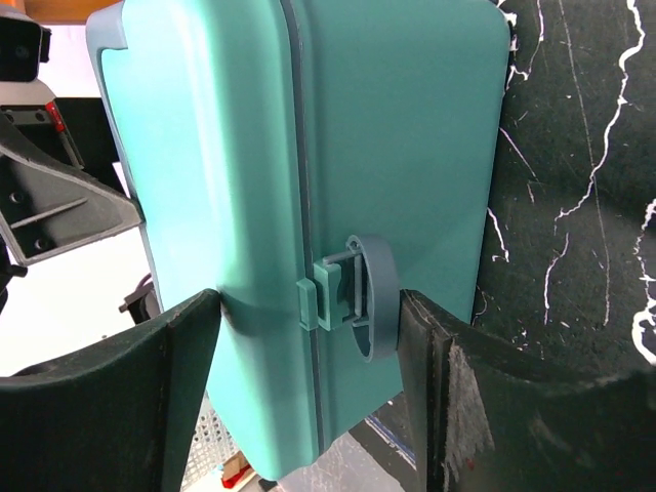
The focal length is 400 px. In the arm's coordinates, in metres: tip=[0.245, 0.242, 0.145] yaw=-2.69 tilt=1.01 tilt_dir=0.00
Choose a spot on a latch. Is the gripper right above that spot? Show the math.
Latch: pixel (354, 291)
Where the gripper would land: (410, 254)
Offset right in the picture ≈ 0.009 m (as if seen from straight overhead; perspective puts the point's pixel left of the landing spot)
Offset up in the picture ≈ 0.001 m
Picture right, in the arm's axes = (cos(yaw), sin(yaw)) = (cos(-2.69), sin(-2.69)) = (-0.900, -0.436)
Picture up, in the arm's axes = (-sin(yaw), cos(yaw)) = (0.436, -0.900)
Move = offset right · picture right + offset up · picture up = 0.009 · (-0.900, -0.436) + 0.001 · (0.436, -0.900) = (-0.008, -0.005) m
Target = tip + move = (0.245, 0.242) + (-0.008, -0.005) = (0.237, 0.237) m
Distance to move = √((-0.008)² + (-0.005)²) = 0.009 m
Lined up (within 0.02 m)? 0.009 < 0.02, so yes
